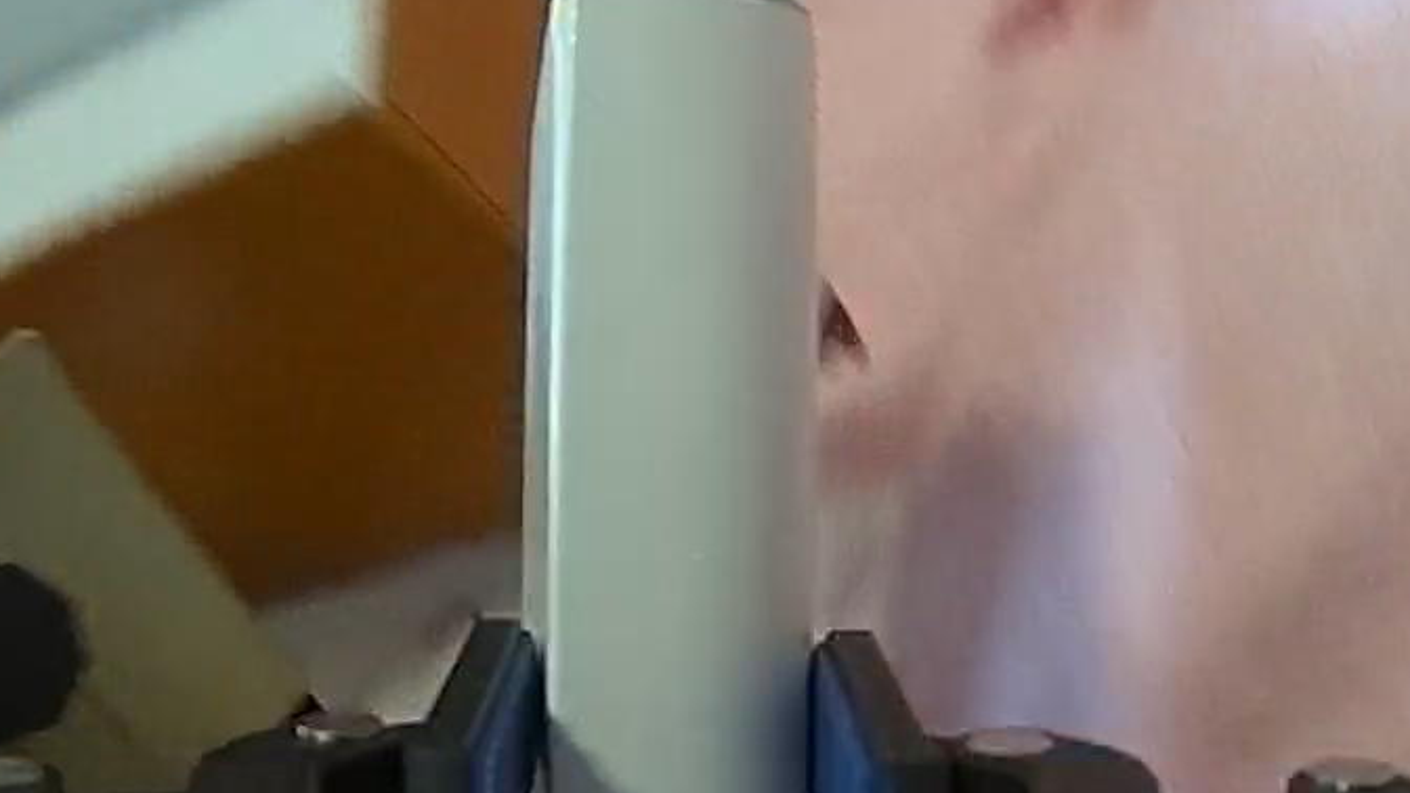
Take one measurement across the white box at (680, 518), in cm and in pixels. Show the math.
Actual size ≈ 2.3 cm
Edges: (523, 516), (808, 521)
Size in pixels = √((808 - 523)² + (521 - 516)²) = 285 px
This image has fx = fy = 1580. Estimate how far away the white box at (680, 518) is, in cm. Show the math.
Depth = focal length × actual size / size in pixels = 1580 × 2.3 / 285 = 12.8 cm
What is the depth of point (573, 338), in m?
0.127
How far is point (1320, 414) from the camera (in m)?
0.168
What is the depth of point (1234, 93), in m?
0.197
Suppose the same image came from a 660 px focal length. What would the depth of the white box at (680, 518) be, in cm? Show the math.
Depth = focal length × actual size / size in pixels = 660 × 2.3 / 285 = 5.3 cm
